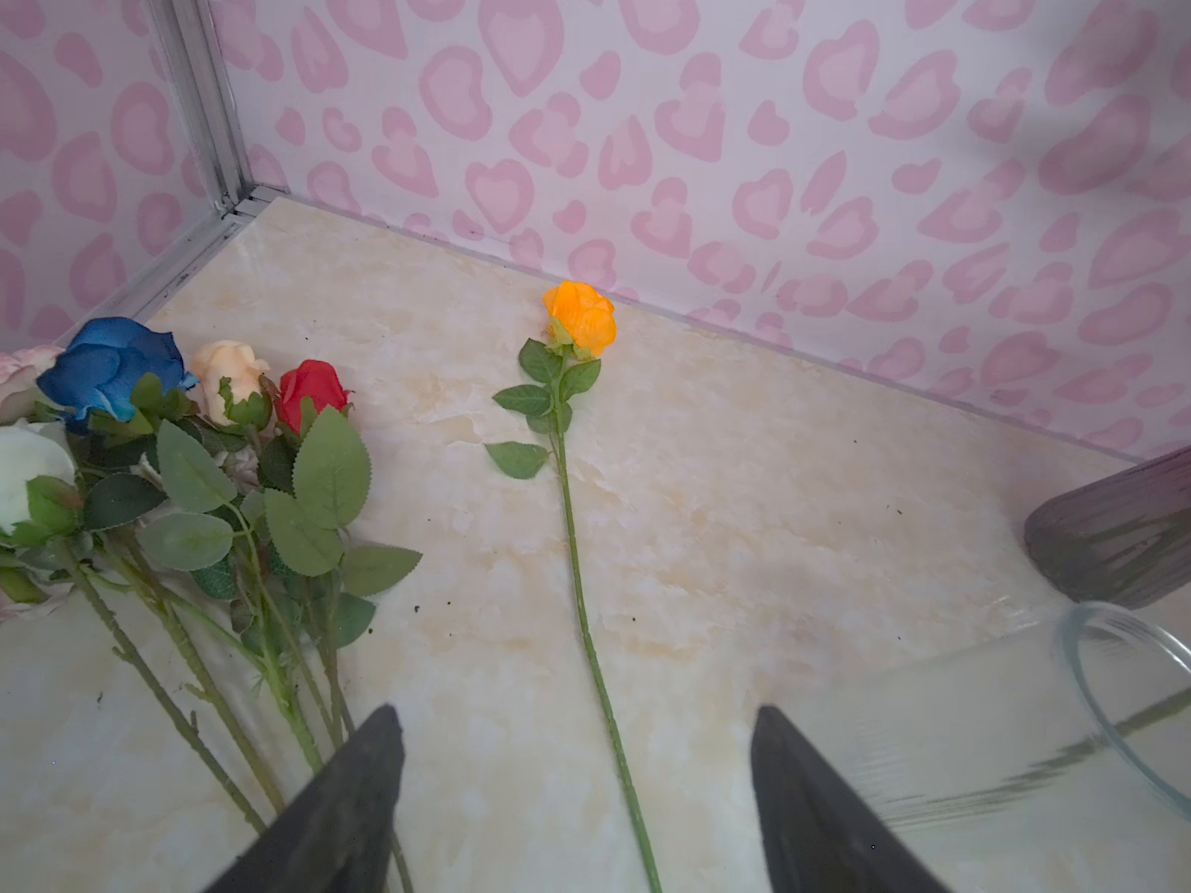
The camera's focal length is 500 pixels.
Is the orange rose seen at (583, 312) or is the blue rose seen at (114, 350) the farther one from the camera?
orange rose
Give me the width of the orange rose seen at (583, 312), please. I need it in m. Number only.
0.059
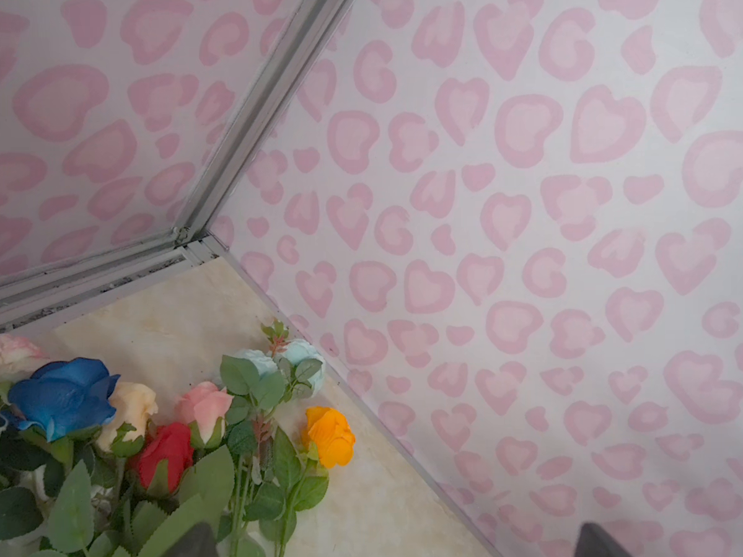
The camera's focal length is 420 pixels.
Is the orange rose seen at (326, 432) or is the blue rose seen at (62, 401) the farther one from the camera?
orange rose
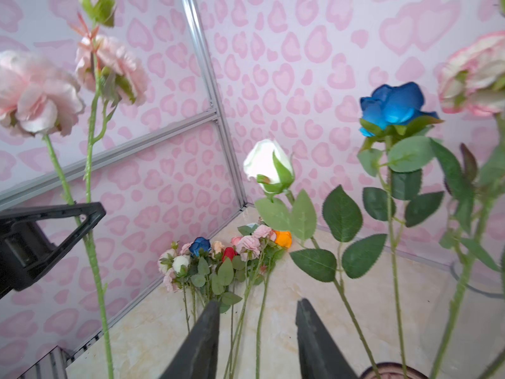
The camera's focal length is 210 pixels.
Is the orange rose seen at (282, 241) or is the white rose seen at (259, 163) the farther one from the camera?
orange rose
